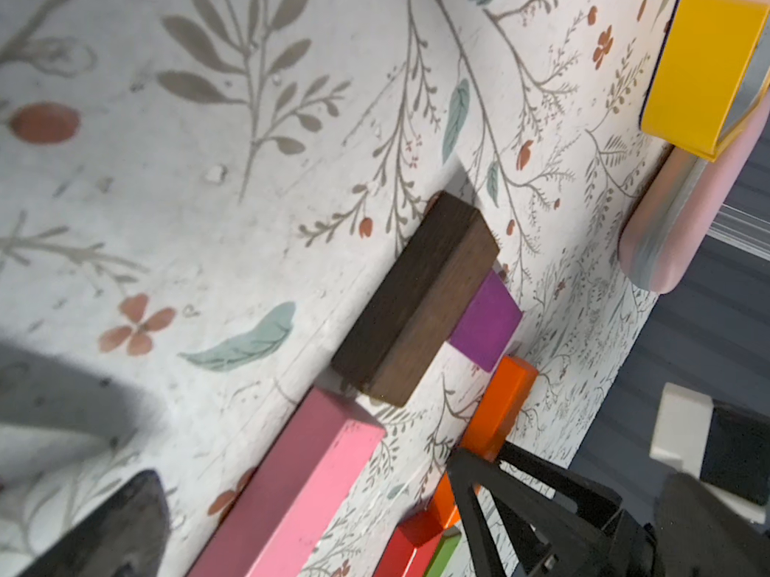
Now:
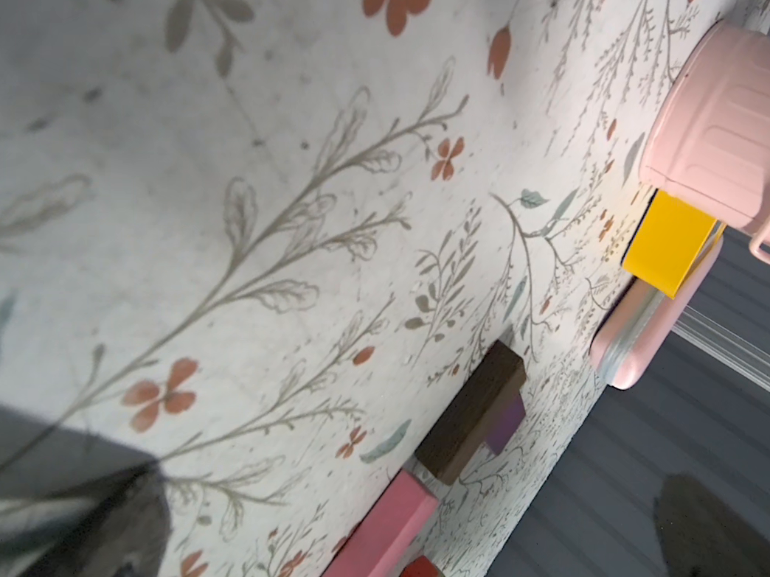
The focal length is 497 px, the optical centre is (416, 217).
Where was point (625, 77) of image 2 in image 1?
out of view
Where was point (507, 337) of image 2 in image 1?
[461, 190]
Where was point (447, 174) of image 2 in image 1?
out of view
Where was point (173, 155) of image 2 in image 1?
out of view
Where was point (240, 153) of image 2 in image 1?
out of view
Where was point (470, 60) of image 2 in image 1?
out of view
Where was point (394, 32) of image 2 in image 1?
out of view
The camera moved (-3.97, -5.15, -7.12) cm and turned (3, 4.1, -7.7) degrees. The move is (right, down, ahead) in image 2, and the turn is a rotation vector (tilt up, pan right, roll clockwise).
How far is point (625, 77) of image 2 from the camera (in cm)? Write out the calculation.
Same point in image 1: out of view, so can't triangulate
Estimated depth: about 19.0 cm
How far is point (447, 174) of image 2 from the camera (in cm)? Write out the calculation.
Same point in image 1: out of view, so can't triangulate
Estimated depth: about 12.5 cm
